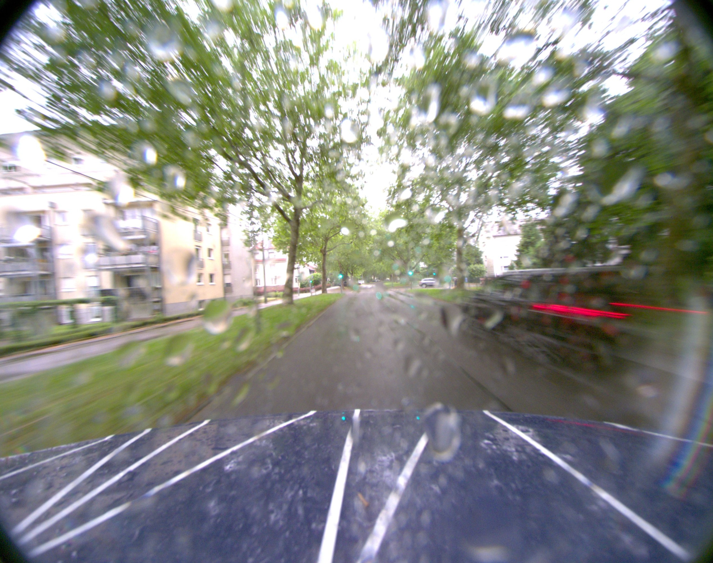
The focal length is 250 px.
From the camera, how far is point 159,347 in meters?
7.32

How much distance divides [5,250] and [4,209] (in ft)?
11.1

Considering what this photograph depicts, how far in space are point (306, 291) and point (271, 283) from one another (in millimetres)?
8961

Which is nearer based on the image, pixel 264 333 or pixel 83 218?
pixel 264 333

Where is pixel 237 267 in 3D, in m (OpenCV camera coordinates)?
(-14.39, -2.01, 29.97)

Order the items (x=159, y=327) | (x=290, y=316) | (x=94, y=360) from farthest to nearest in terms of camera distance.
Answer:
1. (x=159, y=327)
2. (x=290, y=316)
3. (x=94, y=360)

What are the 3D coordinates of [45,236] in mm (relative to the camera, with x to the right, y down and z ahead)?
(-24993, -3804, 20054)

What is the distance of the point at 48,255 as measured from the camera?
23.1 meters

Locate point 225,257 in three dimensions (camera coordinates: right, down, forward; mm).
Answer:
(-15496, -3125, 29418)

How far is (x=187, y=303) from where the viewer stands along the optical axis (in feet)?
74.9

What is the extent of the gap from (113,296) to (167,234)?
19.8ft

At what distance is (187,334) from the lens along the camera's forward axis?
9.64 metres

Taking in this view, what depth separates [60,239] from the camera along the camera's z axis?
2054 cm

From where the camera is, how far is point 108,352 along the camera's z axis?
7.85 meters

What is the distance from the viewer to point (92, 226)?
19016 millimetres

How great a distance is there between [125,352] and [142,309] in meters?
17.8

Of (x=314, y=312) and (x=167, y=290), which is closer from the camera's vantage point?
(x=314, y=312)

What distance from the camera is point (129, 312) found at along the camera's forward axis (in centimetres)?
2090

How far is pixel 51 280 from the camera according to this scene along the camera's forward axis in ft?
69.1

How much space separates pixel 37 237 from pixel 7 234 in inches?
71.6

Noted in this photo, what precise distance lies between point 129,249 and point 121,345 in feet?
54.2

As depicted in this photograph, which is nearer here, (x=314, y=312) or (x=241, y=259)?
(x=314, y=312)

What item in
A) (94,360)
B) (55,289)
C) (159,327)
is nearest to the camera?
(94,360)
